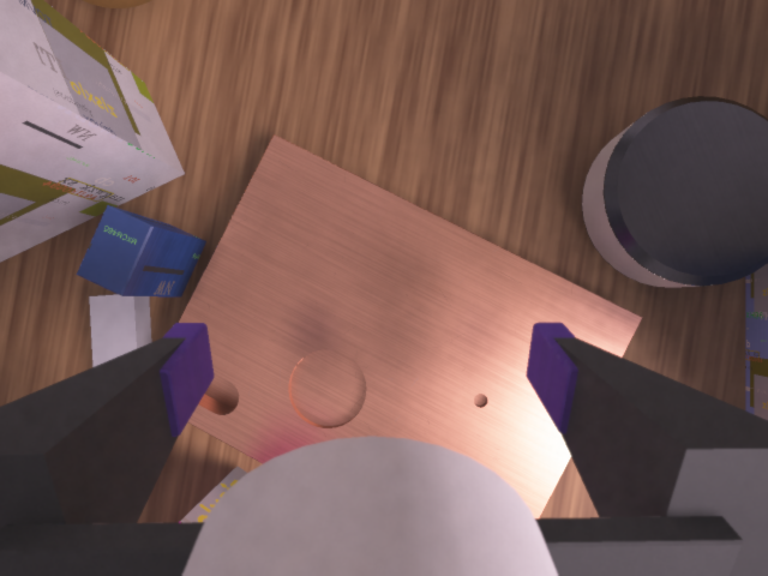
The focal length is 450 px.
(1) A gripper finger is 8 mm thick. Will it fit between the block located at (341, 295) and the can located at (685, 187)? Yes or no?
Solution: yes
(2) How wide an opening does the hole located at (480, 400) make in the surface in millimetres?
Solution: 7
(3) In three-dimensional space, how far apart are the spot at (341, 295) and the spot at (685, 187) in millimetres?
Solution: 162
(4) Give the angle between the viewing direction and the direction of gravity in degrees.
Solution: 4
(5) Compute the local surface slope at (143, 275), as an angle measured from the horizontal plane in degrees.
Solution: 90
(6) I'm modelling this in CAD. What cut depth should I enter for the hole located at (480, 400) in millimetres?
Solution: 4
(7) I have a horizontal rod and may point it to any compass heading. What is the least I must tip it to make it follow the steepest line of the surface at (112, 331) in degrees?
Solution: 0
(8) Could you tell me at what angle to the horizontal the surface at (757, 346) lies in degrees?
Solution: 90
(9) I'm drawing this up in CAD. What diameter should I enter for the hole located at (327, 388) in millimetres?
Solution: 38
